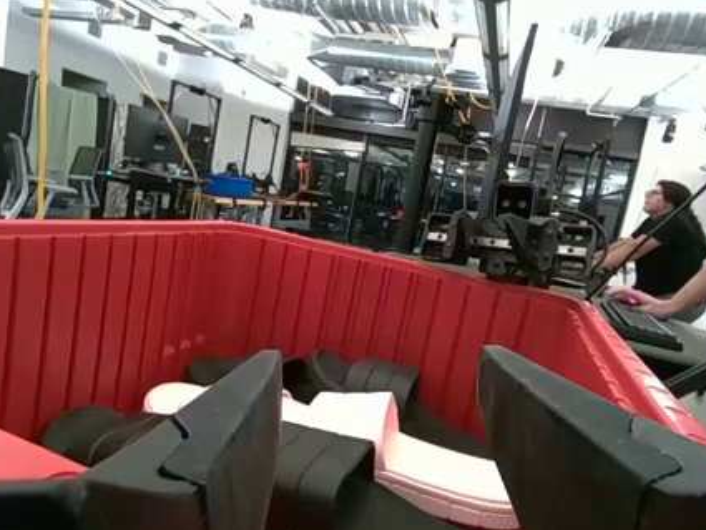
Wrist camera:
> distance from camera to the surface at (633, 27)? Answer in a sentence.
Relative to the camera, the surface at (633, 27) sits at a depth of 4.32 meters.
> Depth of the surface at (666, 2) from the viewer? Answer in a sentence.
The distance between the lens and the surface at (666, 2) is 4.07 meters.
> Which is further into the scene, the surface at (221, 45) or the surface at (221, 386)? Answer in a sentence.
Measured from the camera, the farther of the surface at (221, 45) and the surface at (221, 386) is the surface at (221, 45).
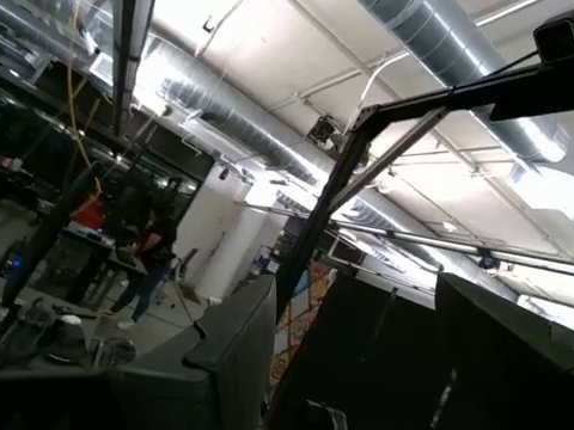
> distance from camera to the surface at (339, 331)? Answer in a sentence.
Relative to the camera, the surface at (339, 331) sits at a depth of 3.53 meters.
> Depth of the surface at (354, 109) from the viewer? Answer in a sentence.
The distance between the lens and the surface at (354, 109) is 3.82 meters.
> Which is further into the scene, the surface at (333, 348) or the surface at (251, 270)? Answer in a sentence.
Measured from the camera, the farther of the surface at (333, 348) and the surface at (251, 270) is the surface at (251, 270).
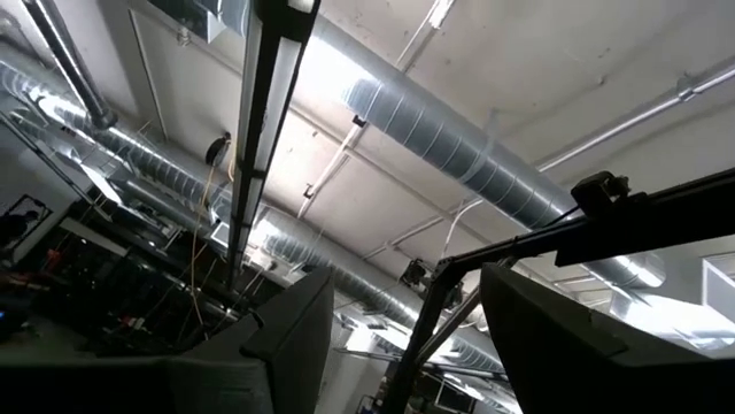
> distance from camera to the surface at (639, 250)? Answer in a sentence.
Relative to the camera, the surface at (639, 250) sits at a depth of 0.47 meters.
> Depth of the surface at (196, 197) from the viewer? Answer in a sentence.
The distance between the lens and the surface at (196, 197) is 4.75 meters.
> Which is further into the scene, the surface at (455, 140) or the surface at (479, 366)? Answer in a sentence.
Measured from the camera, the farther of the surface at (455, 140) and the surface at (479, 366) is the surface at (479, 366).
